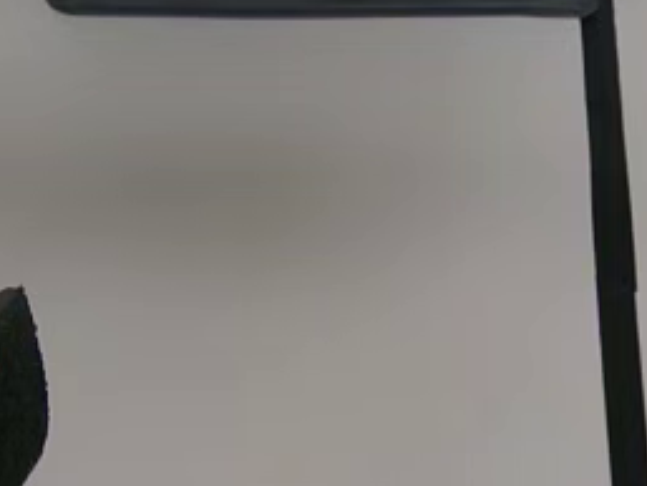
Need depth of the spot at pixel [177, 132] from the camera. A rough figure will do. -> 51 cm.
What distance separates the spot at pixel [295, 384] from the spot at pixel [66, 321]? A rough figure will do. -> 11 cm.
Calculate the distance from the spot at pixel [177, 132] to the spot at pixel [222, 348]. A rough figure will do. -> 12 cm.
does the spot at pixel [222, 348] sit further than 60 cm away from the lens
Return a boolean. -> False
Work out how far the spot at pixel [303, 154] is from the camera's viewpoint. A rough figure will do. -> 50 cm.
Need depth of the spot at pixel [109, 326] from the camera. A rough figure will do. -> 47 cm.
